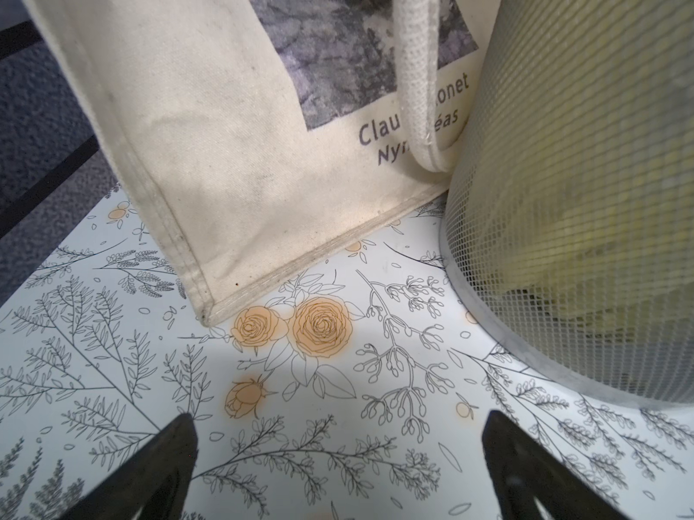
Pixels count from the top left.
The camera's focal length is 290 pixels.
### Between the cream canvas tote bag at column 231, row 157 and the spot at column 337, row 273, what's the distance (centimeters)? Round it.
Around 10cm

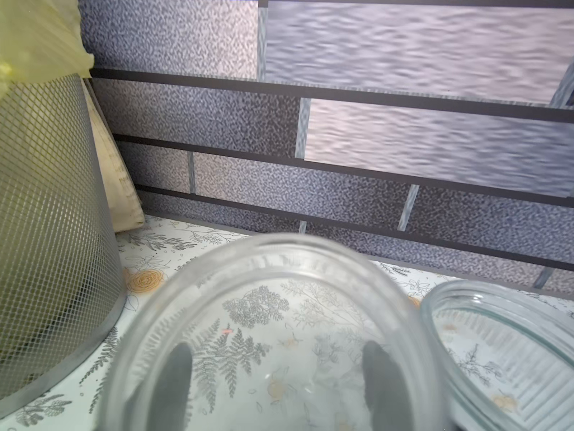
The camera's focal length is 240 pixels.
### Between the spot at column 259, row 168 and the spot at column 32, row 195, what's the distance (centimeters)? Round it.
Around 28cm

